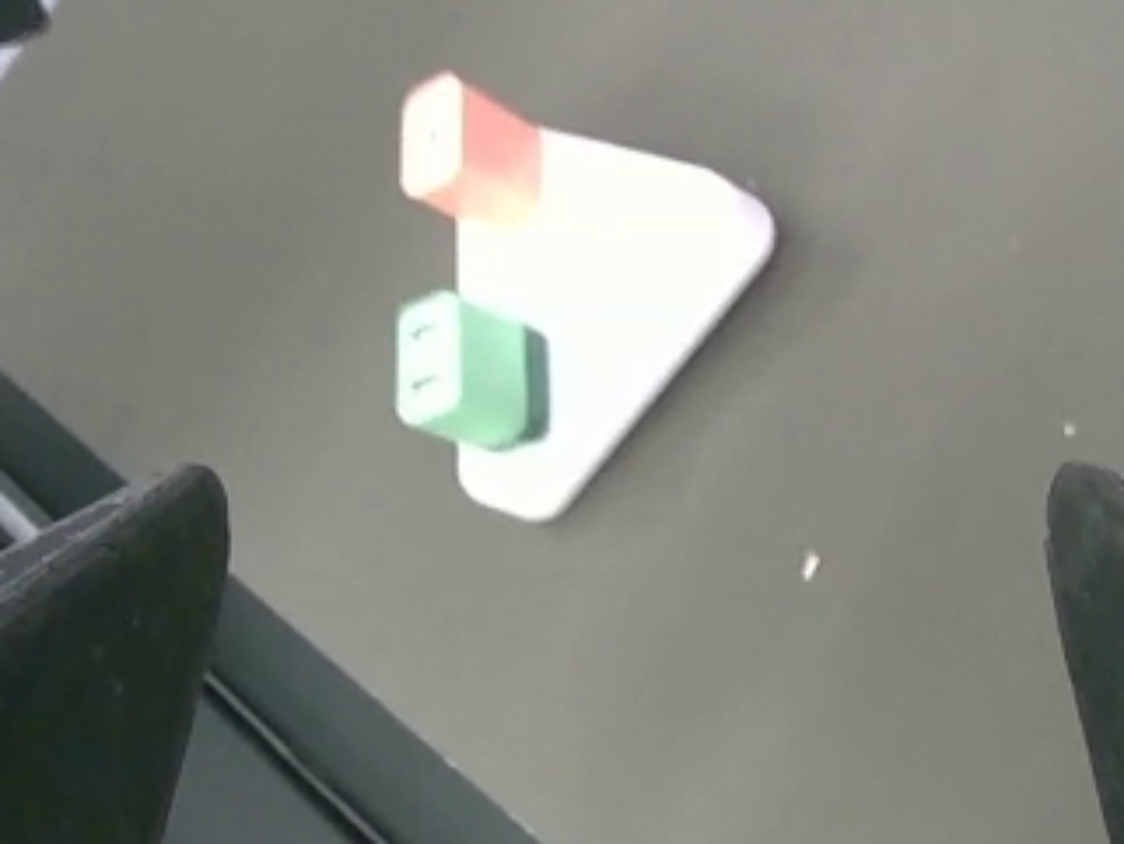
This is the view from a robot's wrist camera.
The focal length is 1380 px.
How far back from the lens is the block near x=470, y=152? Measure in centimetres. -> It's 46.2 centimetres away.
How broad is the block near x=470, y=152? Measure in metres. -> Something like 0.050 metres.
